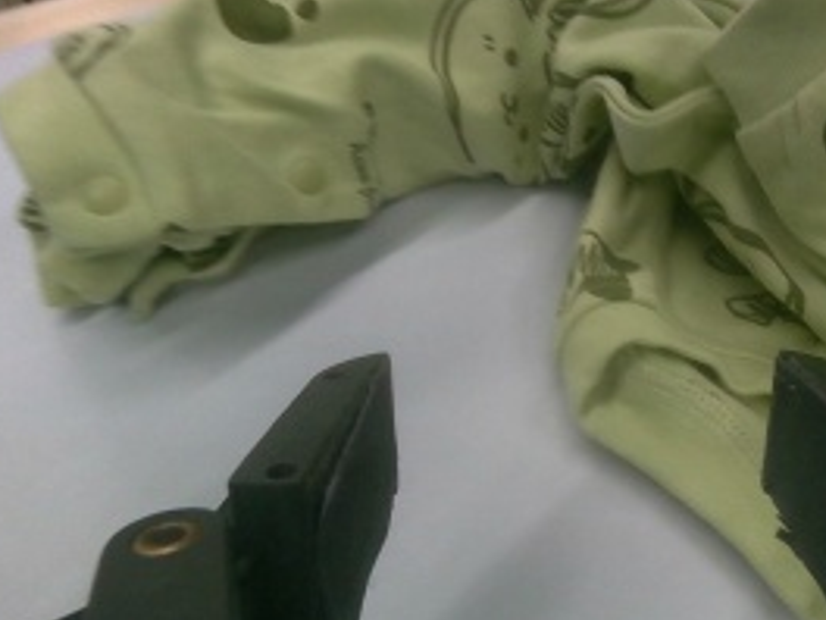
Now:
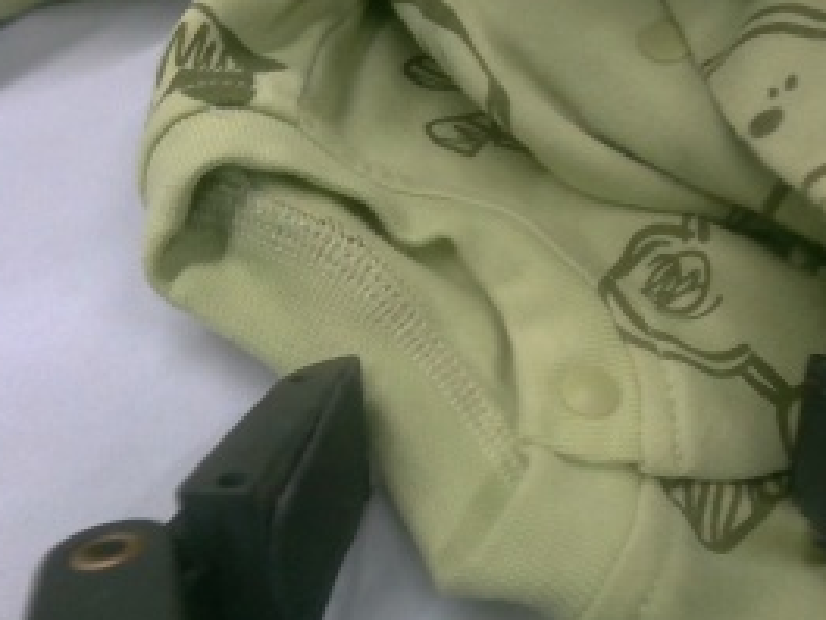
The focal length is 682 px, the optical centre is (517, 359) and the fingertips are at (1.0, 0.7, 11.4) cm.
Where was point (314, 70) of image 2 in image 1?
[653, 265]
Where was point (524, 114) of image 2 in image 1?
[815, 306]
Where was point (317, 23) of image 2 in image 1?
[645, 227]
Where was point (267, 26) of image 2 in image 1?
[624, 238]
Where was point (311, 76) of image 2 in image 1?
[654, 270]
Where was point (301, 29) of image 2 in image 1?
[636, 232]
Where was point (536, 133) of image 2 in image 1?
[823, 318]
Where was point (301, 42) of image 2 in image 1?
[638, 243]
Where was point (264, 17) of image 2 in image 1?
[622, 232]
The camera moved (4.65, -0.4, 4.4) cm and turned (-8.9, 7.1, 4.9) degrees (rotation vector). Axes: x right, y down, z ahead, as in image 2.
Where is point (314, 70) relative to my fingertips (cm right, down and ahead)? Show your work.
In image 1: (653, 265)
Lens distortion: small
Corrected for the turn = (653, 265) rotated by (8.9, -7.1, -4.9) degrees = (557, 148)
Disparity in x = 557 - 314 = 243 px
Pixels from centre = 557 - 517 = 40 px
Depth = (focal length * move right - pixels from centre * move ahead) / disparity = (682 * 4.65 - 40 * 4.4) / 243 = (3171.3 - 176) / 243 = 2995.3 / 243 = 12.3 cm
Right of the camera = (x - centre x) * depth / focal length = (314 - 517) * 12.3 / 682 = -3.7 cm
Down from the camera = (y - centre y) * depth / focal length = (70 - 359) * 12.3 / 682 = -5.2 cm
Offset = (right, down, depth) - fingertips = (-3.7, -5.2, 12.3) - (1.0, 0.7, 11.4) = (-4.7, -5.9, 0.9) cm
If I closed now, would that point be between the fingertips? no
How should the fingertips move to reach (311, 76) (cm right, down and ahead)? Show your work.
In image 1: (654, 270)
Lens distortion: small
Corrected for the turn = (654, 270) rotated by (8.9, -7.1, -4.9) degrees = (558, 153)
Disparity in x = 558 - 311 = 247 px
Pixels from centre = 558 - 517 = 41 px
Depth = (focal length * move right - pixels from centre * move ahead) / disparity = (682 * 4.65 - 41 * 4.4) / 247 = (3171.3 - 180.4) / 247 = 2990.9 / 247 = 12.1 cm
Right of the camera = (x - centre x) * depth / focal length = (311 - 517) * 12.1 / 682 = -3.7 cm
Down from the camera = (y - centre y) * depth / focal length = (76 - 359) * 12.1 / 682 = -5.0 cm
Offset = (right, down, depth) - fingertips = (-3.7, -5.0, 12.1) - (1.0, 0.7, 11.4) = (-4.7, -5.7, 0.7) cm
If I closed now, would that point be between the fingertips? no
